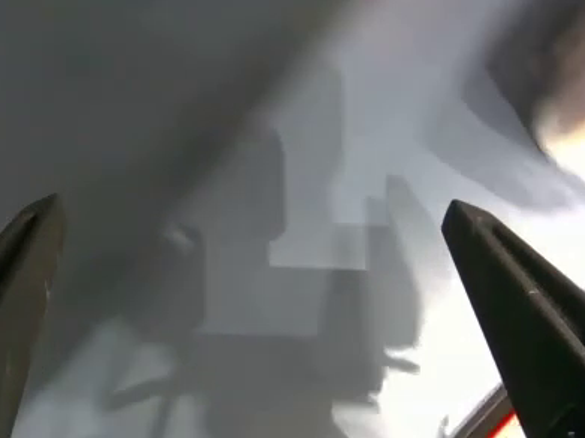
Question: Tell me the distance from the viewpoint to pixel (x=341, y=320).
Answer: 19.3 cm.

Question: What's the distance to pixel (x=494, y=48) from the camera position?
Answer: 20.5 cm.

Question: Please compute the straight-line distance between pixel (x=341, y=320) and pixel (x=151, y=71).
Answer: 14.2 cm.

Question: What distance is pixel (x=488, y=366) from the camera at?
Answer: 18.8 cm.

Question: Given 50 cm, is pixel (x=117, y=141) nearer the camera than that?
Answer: Yes.

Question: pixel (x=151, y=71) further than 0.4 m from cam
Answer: No.

